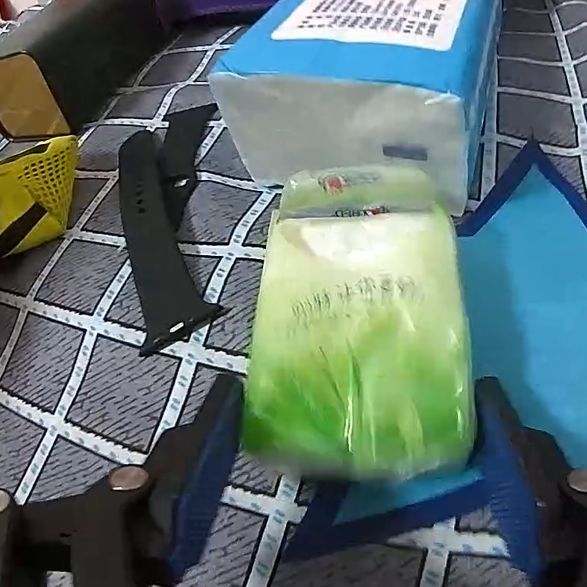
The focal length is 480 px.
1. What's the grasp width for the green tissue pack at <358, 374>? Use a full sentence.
The green tissue pack at <358, 374> is approximately 5.2 cm in width.
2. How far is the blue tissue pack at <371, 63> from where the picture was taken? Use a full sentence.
Seen from the camera, the blue tissue pack at <371, 63> lies at a depth of 14.0 cm.
